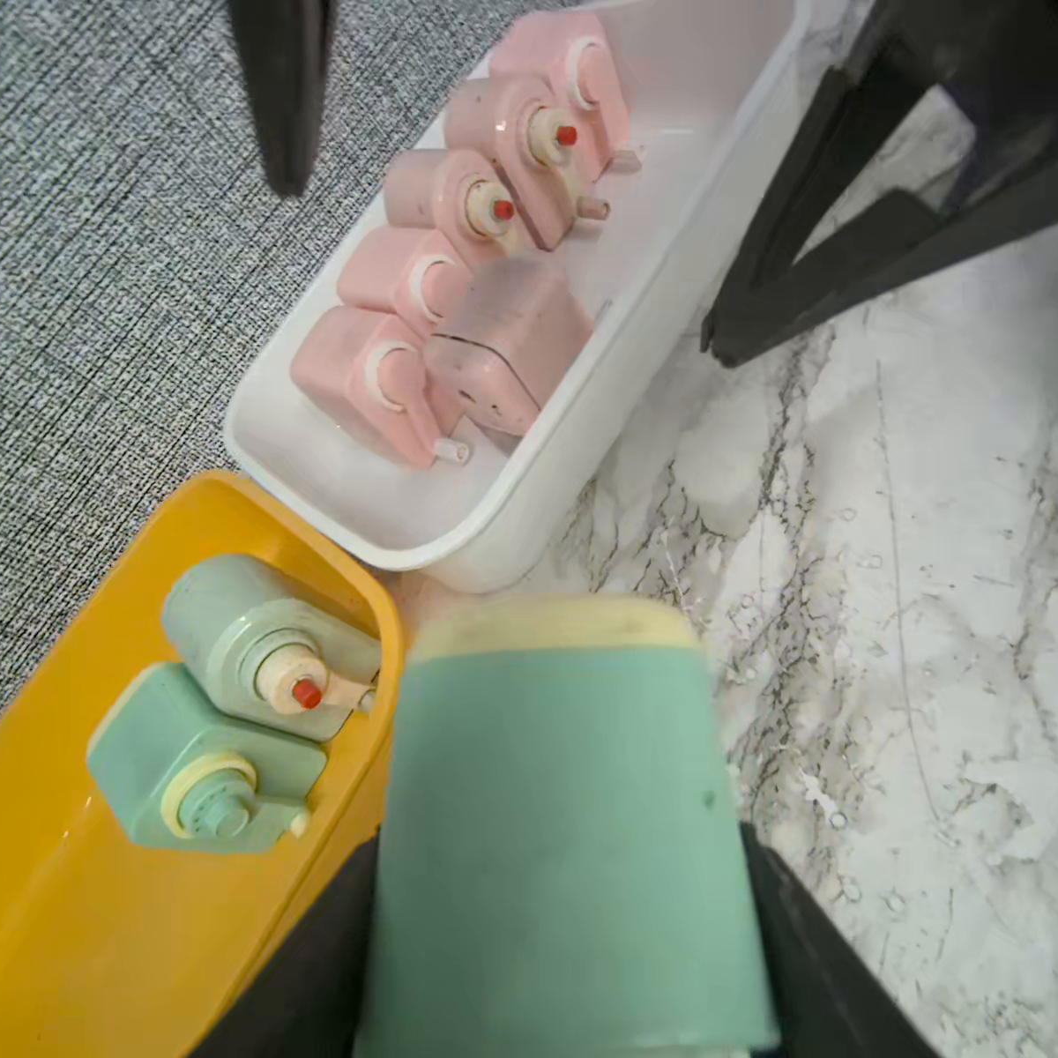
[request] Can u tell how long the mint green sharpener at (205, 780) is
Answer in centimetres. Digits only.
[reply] 9.2
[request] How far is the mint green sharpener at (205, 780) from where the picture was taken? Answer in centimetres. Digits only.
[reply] 24.1
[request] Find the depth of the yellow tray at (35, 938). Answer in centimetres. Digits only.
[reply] 33.4
